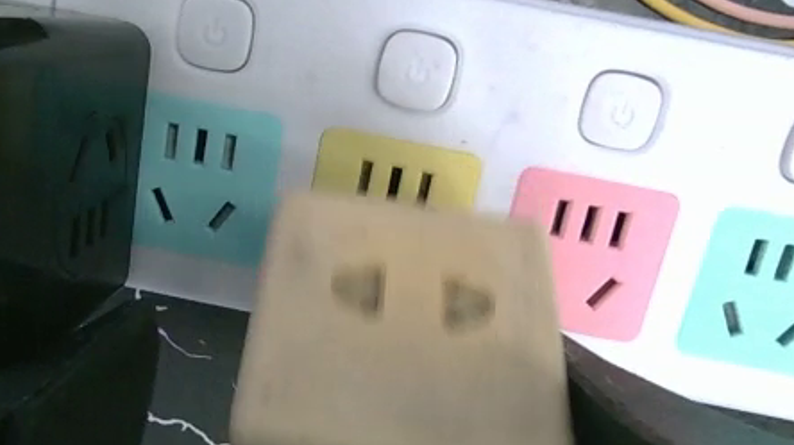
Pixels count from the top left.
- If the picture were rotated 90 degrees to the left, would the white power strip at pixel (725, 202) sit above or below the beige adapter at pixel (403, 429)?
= above
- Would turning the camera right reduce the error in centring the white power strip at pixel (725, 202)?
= yes
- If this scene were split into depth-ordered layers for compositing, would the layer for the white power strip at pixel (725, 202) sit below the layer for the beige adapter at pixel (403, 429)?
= yes
